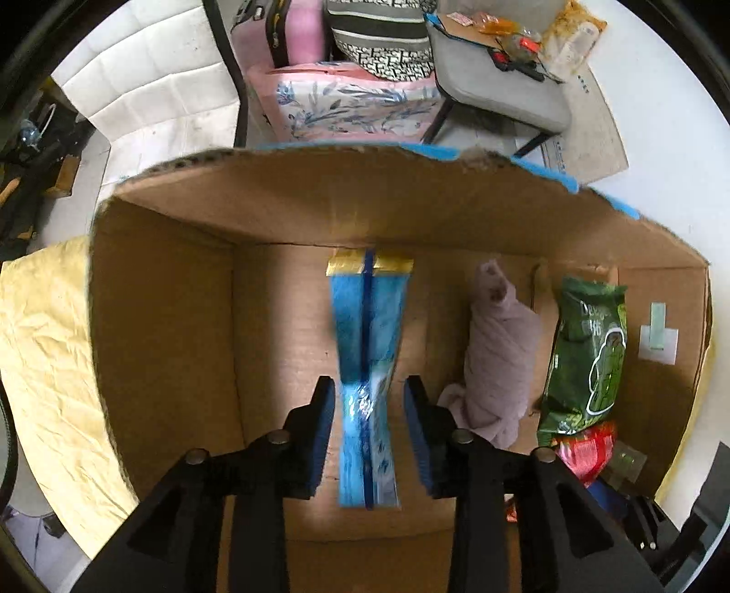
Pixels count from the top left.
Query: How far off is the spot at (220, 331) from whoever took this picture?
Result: The depth is 13.4 cm.
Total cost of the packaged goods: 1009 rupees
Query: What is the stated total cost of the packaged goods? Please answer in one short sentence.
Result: The stated total cost is 1009 rupees.
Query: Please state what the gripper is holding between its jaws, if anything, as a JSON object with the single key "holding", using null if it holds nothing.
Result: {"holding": null}
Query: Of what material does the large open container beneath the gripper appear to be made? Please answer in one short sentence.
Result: It appears to be made of brown cardboard.
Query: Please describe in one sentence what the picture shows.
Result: The picture shows a two-jawed black gripper above an open box containing a long blue packet, a rolled mauve cloth, a green packet and a red packet, with chairs and bags in the background.
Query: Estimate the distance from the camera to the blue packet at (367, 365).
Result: Looks like 14.0 cm.
